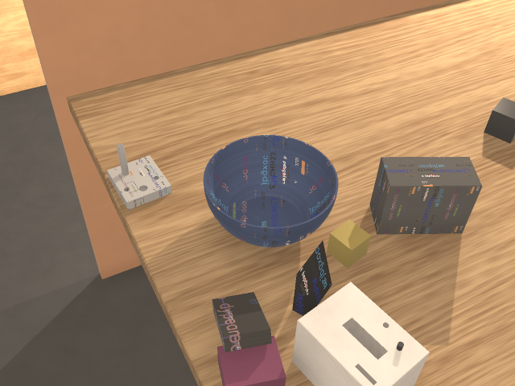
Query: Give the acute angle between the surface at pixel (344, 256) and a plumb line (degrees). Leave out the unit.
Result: 0
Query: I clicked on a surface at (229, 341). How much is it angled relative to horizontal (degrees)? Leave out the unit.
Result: 62
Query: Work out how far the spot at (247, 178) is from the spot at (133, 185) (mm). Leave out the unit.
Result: 144
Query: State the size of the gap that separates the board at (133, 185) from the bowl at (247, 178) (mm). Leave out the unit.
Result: 68
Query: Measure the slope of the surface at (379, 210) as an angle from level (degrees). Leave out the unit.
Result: 89
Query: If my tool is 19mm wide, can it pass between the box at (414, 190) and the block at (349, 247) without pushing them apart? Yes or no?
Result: Yes.
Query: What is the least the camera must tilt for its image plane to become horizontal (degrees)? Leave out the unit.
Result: 45
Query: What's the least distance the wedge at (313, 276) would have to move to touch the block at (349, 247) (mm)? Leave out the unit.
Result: 30
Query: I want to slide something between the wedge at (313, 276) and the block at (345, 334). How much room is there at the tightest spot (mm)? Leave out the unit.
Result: 26
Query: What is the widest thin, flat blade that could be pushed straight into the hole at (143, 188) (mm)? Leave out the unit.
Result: 10
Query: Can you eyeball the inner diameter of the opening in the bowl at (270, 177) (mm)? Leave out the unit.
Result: 148
